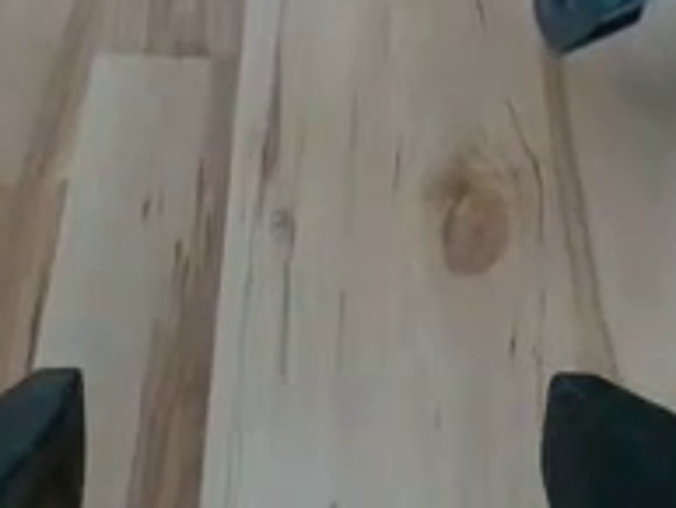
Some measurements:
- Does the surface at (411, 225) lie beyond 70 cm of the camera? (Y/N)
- N
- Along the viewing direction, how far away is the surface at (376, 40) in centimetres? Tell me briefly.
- Roughly 33.7 cm.
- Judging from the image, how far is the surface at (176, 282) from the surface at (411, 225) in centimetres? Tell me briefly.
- Roughly 6.3 cm.
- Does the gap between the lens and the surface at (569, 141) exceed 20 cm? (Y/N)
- Y
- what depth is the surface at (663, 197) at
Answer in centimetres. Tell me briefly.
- I'd estimate 30.7 cm.
